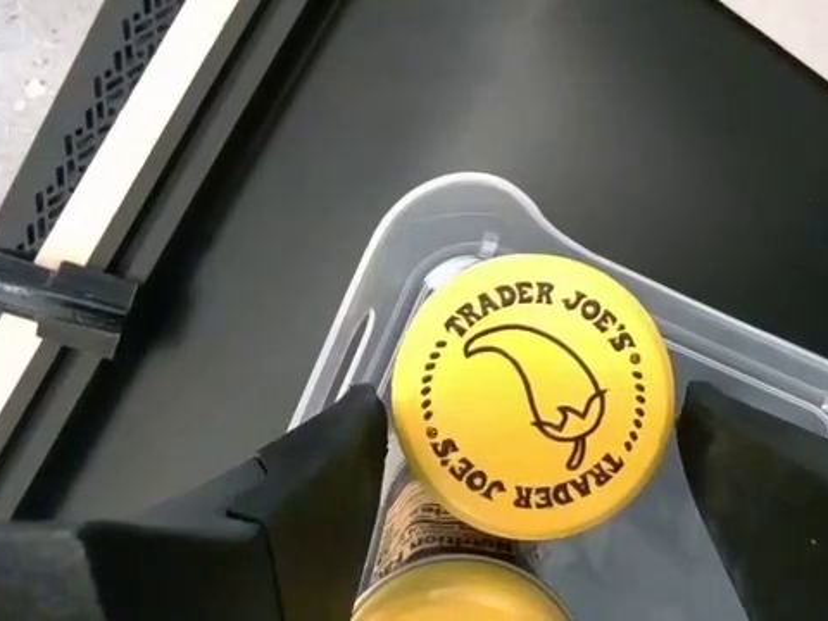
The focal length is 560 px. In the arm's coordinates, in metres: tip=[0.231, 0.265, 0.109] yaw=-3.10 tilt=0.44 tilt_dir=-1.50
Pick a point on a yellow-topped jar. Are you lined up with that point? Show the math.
Yellow-topped jar: pixel (530, 420)
Spot straight below the gripper: (531, 413)
Error right in the image ≈ -0.001 m
Error up in the image ≈ 0.001 m
Image right, in the arm's axes = (cos(yaw), sin(yaw)) = (cos(-3.10), sin(-3.10)) = (-0.999, -0.042)
Image up, in the arm's axes = (-sin(yaw), cos(yaw)) = (0.042, -0.999)
Move = error right × image right + error up × image up = -0.001 × (-0.999, -0.042) + 0.001 × (0.042, -0.999) = (0.001, -0.001) m
Target = tip + move = (0.231, 0.265) + (0.001, -0.001) = (0.232, 0.264) m
Distance to move = √(0.001² + (-0.001)²) = 0.001 m
Lined up (within 0.02 m)? 0.001 < 0.02, so yes
